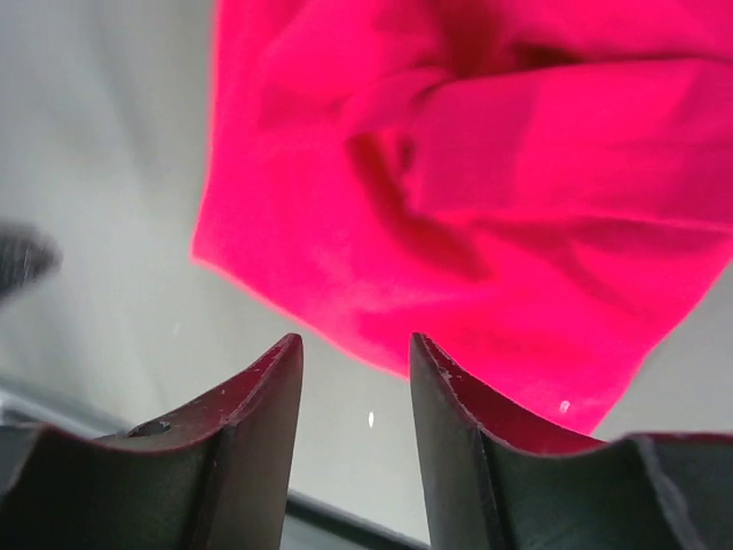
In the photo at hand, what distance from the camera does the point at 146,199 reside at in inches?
9.59

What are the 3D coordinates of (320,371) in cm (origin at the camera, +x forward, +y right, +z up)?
(26.9, -2.8, -5.6)

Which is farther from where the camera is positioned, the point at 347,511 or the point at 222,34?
the point at 347,511

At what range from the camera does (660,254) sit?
6.25 inches

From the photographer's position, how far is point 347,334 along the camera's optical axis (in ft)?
0.681

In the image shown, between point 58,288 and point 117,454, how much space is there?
1.113ft

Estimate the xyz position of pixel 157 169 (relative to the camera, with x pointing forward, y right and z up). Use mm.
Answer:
(230, -108, 57)

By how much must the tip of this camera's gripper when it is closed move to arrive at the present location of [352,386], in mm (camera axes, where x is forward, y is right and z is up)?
(117, -5, -44)

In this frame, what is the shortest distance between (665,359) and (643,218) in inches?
3.04

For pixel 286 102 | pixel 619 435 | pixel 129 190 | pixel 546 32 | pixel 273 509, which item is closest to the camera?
pixel 273 509

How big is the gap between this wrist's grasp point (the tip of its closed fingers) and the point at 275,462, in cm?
5.6

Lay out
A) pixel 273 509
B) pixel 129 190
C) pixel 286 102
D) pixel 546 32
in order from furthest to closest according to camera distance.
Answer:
pixel 129 190 > pixel 286 102 > pixel 546 32 > pixel 273 509

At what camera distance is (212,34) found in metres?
0.182

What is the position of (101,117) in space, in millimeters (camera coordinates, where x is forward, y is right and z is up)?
(224, -134, 82)

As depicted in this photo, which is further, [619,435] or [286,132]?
[619,435]

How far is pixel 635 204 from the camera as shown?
148 mm

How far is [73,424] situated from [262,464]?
43.6 centimetres

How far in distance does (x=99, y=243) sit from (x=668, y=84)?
0.296 metres

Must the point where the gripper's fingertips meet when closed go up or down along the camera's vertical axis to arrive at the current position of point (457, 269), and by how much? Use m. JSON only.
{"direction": "up", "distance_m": 0.024}

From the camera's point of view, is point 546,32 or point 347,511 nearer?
point 546,32

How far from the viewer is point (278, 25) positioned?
160mm

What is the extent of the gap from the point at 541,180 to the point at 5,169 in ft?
1.000

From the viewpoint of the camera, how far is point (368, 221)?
179mm

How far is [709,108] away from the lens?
5.24 inches

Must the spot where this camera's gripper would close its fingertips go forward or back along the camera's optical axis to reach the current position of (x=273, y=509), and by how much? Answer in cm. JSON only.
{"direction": "back", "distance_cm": 4.9}

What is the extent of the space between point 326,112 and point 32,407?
0.463 m

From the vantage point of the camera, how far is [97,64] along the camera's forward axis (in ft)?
0.685
